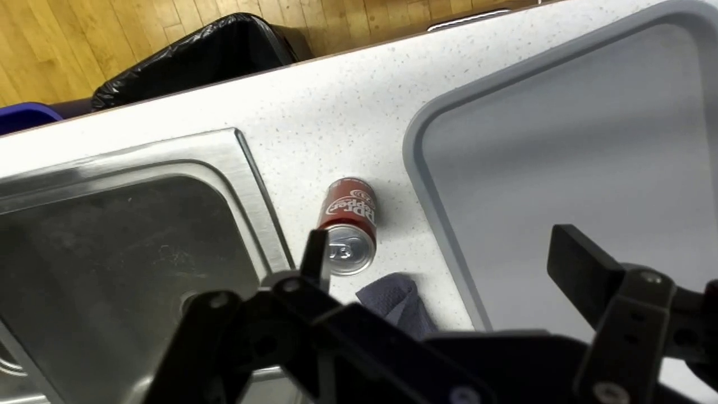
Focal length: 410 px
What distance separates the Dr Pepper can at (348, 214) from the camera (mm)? I'd estimate 358 millimetres.
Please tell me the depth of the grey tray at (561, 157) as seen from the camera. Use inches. The depth is 16.4 inches.
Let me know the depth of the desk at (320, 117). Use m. Roughly 0.406 metres.
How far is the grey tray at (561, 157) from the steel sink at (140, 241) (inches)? Straight line: 22.6 inches.
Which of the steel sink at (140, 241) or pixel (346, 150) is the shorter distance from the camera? Pixel (346, 150), I think.
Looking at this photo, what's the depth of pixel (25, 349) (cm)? Roughly 63.3 centimetres.
